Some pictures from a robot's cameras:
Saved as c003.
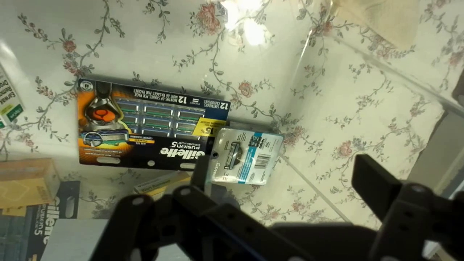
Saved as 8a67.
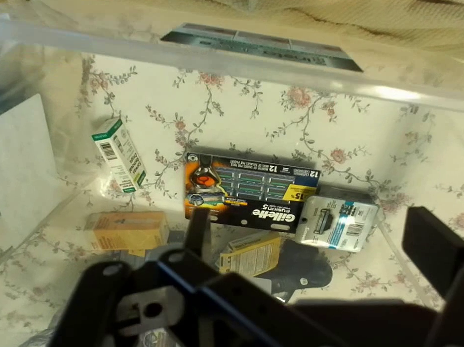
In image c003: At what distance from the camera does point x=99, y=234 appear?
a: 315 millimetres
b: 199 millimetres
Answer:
a: 315 millimetres
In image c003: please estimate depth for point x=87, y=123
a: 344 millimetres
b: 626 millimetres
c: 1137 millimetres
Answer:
a: 344 millimetres
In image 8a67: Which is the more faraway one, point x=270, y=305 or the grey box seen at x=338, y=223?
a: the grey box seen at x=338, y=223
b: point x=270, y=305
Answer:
a: the grey box seen at x=338, y=223
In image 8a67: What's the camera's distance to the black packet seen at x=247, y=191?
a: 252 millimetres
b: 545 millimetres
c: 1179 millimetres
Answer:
b: 545 millimetres
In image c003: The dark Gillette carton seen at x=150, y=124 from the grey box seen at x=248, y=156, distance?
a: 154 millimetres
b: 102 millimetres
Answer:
a: 154 millimetres
